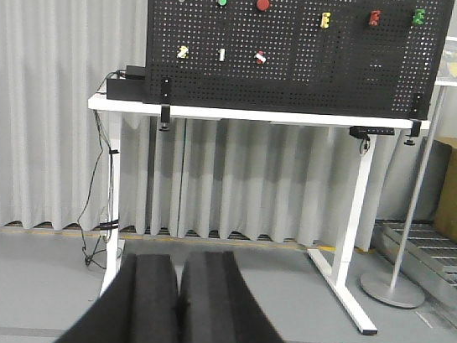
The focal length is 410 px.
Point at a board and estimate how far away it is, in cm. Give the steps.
Pixel: (290, 67)
Opposite edges: (146, 39), (440, 56)
Span in the image = sqrt((440 - 146)^2 + (56 - 39)^2) = 294 px
Physical span: about 97.8 cm
Depth = focal length * physical span / span in the image = 410 * 97.8 / 294 = 136.4 cm
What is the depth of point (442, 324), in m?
1.736
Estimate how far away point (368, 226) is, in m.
2.288
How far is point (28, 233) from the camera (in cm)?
222.2
